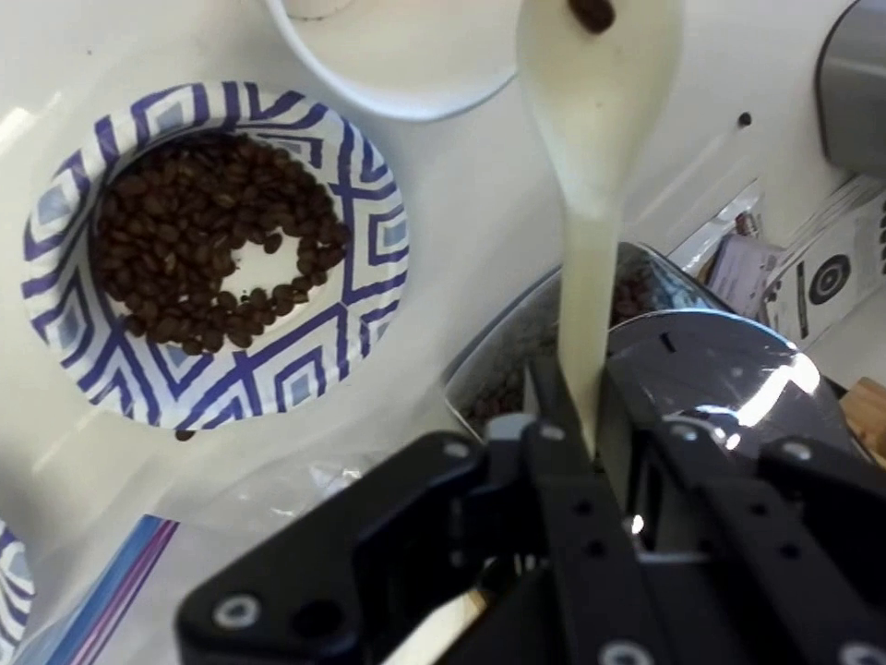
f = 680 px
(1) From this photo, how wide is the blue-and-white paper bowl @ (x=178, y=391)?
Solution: roughly 14.7 cm
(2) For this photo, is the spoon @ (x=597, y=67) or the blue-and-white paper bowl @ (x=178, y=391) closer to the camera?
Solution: the spoon
